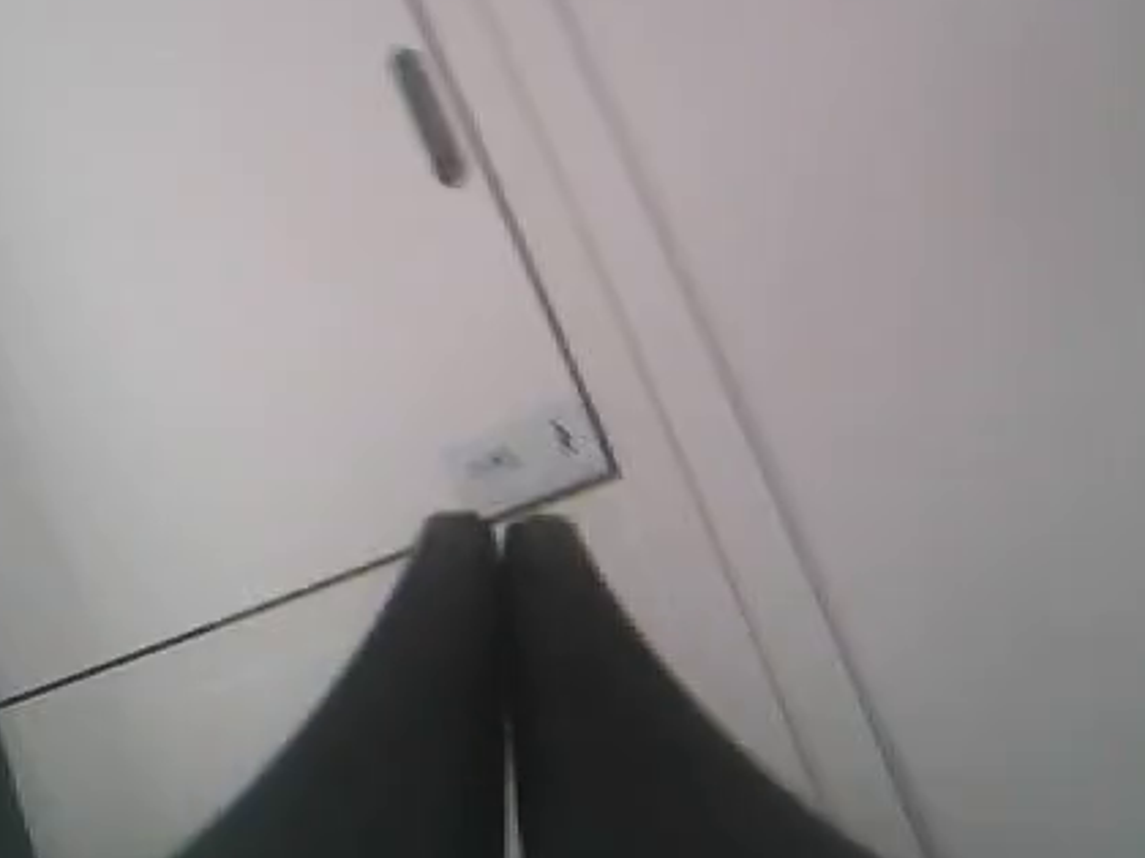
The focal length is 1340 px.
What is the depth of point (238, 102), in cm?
137.6
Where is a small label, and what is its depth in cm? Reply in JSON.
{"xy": [511, 456], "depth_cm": 126.6}
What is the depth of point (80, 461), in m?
1.378
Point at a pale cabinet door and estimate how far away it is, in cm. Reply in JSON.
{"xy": [156, 197], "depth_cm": 138.6}
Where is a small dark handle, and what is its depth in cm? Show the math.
Pixel: (421, 115)
Opposite edges: (399, 46), (458, 187)
Size in pixels = √((458 − 399)² + (187 − 46)²) = 153 px
Physical size ≈ 15.4 cm
Depth = focal length × physical size ÷ size in pixels = 1340 × 15.4 ÷ 153 = 134.9 cm
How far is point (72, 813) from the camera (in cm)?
135.3
